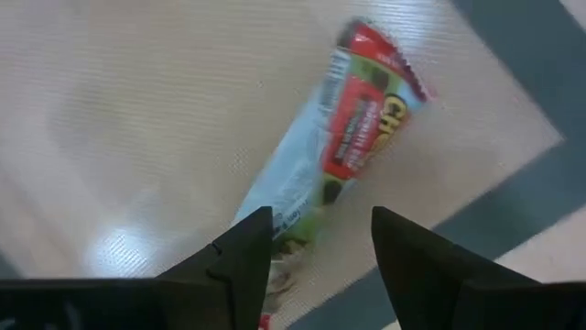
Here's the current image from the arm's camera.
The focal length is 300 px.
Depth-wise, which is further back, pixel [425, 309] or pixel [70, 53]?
pixel [70, 53]
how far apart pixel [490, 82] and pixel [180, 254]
15 cm
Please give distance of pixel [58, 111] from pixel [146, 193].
6 cm
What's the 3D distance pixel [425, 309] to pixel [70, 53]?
17 cm
